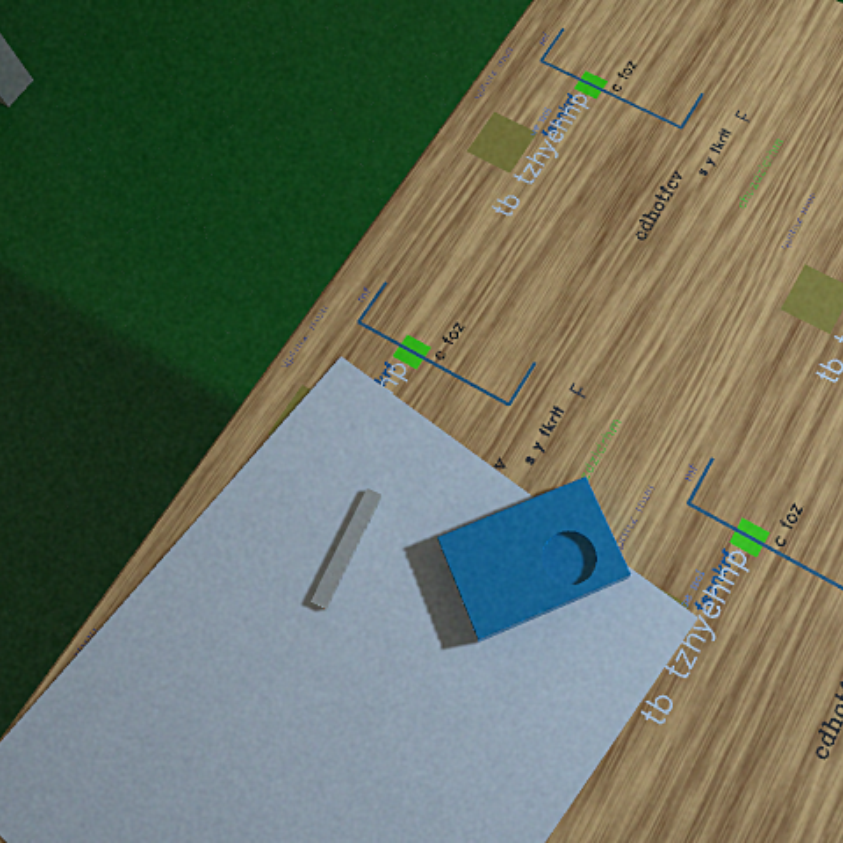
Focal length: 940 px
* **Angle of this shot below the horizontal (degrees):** 70 deg
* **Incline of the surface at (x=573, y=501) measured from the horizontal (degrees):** 0 deg
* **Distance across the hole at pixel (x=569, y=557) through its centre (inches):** 1 inch
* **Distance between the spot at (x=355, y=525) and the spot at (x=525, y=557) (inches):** 4 inches
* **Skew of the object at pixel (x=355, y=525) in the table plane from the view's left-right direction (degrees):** 65 deg
